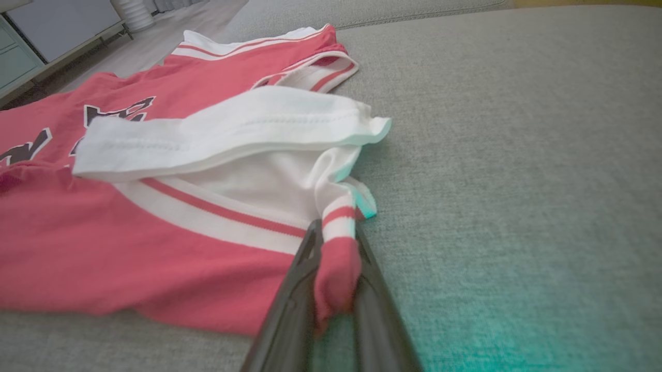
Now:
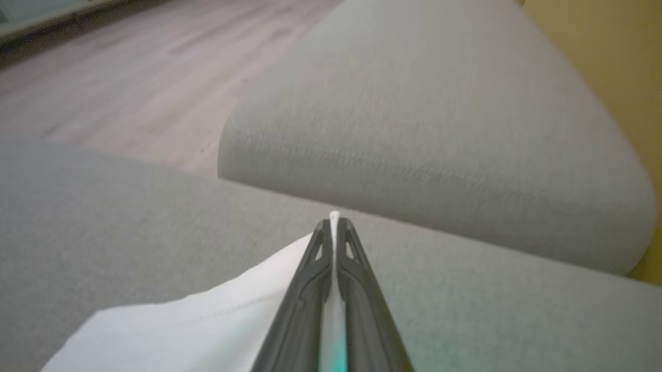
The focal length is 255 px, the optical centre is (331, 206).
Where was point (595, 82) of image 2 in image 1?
out of view
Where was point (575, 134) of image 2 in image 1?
out of view
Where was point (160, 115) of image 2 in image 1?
hidden
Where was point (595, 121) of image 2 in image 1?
out of view
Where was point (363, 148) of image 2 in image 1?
[309, 24]
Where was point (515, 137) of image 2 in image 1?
out of view
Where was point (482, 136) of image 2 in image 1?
out of view
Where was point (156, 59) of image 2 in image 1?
hidden
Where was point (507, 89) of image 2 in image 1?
out of view
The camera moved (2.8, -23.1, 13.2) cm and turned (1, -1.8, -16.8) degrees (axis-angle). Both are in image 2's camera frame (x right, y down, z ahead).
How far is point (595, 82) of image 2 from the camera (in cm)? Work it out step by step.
Match in image 1: out of view, so can't triangulate
Estimated depth ≈ 45.6 cm
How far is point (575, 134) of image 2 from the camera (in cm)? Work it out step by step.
Match in image 1: out of view, so can't triangulate
Estimated depth ≈ 32.0 cm
